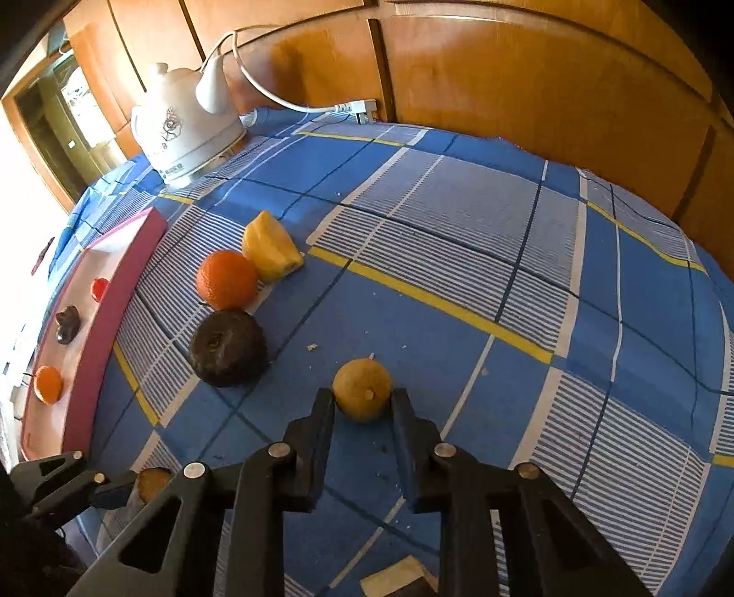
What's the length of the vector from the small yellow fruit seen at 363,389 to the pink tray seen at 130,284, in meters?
0.240 m.
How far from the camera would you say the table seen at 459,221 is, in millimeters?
176 mm.
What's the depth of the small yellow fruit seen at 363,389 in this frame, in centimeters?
11.2 cm.
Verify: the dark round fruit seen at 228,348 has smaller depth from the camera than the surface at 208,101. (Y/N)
Y.
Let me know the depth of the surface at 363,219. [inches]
7.5 in.
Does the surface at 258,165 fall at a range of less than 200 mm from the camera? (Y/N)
N.
